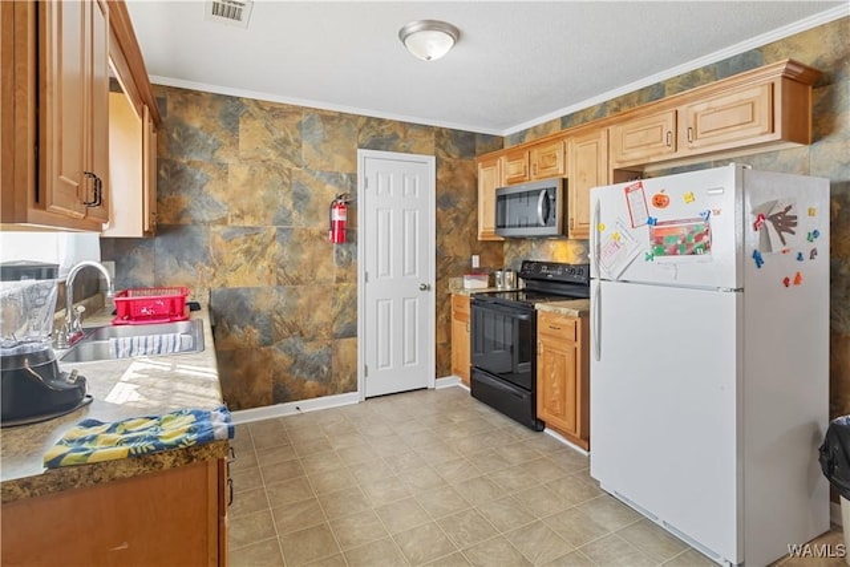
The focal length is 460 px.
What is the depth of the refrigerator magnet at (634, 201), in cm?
226.8
